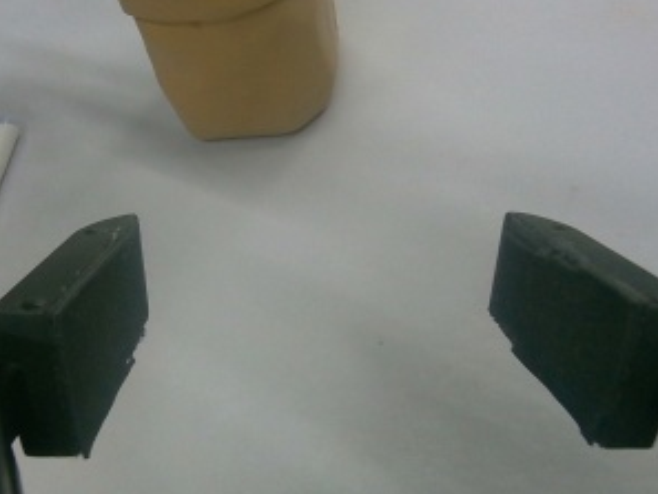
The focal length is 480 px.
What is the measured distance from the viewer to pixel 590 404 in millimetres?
79

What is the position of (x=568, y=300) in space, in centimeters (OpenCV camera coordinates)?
(3.9, 0.9, 8.2)

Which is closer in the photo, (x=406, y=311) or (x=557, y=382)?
(x=557, y=382)

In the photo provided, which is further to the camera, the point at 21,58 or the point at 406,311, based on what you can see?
the point at 21,58

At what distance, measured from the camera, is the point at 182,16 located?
14.1cm

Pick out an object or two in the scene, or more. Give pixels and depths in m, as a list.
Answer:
- cup [244,47]: 0.152 m

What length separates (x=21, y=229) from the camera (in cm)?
18.6

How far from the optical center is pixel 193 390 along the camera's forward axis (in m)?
0.144

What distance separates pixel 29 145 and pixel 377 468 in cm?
20.4

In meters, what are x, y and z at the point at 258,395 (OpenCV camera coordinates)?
(-0.021, 0.044, 0.141)

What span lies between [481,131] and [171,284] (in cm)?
12.5

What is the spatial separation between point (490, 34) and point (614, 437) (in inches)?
7.12

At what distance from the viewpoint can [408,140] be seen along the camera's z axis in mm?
185

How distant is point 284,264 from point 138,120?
0.107 metres

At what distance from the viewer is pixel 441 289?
0.500 feet

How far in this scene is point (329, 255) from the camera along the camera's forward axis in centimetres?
16.3

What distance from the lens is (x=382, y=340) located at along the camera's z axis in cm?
14.6

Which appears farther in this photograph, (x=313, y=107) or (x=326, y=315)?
(x=313, y=107)
